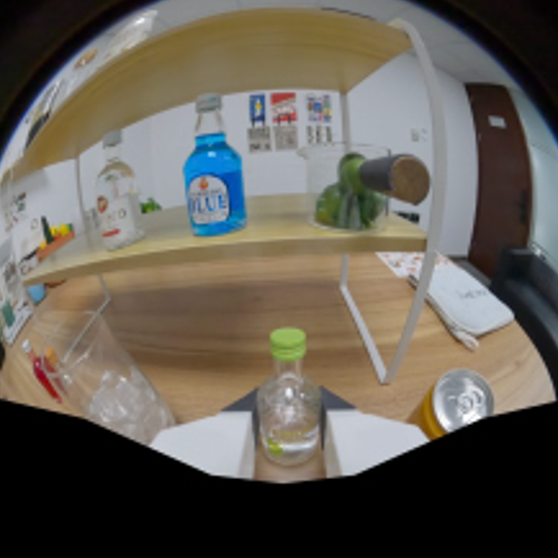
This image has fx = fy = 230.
1. how far away is the blue bottle at (214, 186) from the camera in this shot
(in inches)
It's about 4.8 in away.
2. closer to camera: point (451, 263) or the yellow can at (453, 405)?
The yellow can at (453, 405), I think.
3. In three-dimensional space, how far apart are the yellow can at (453, 405) and point (189, 114), in inches?
They're about 87.2 in apart.
4. closer to camera: point (117, 204) or the green bottle at (369, 186)?
The green bottle at (369, 186) is closer.
5. Give an estimate of the distance between the blue bottle at (214, 186) and the green bottle at (369, 186). (in inches)
It comes to 3.4 in.
6. Work out how far point (417, 201) is from the camera's viewpoint. (in inches)
Estimated at 2.8 in.
7. Estimate depth: point (307, 227). (in inches)
Looks like 5.6 in.
8. So which is further, point (420, 255) or point (189, 114)?
The farther one is point (189, 114).
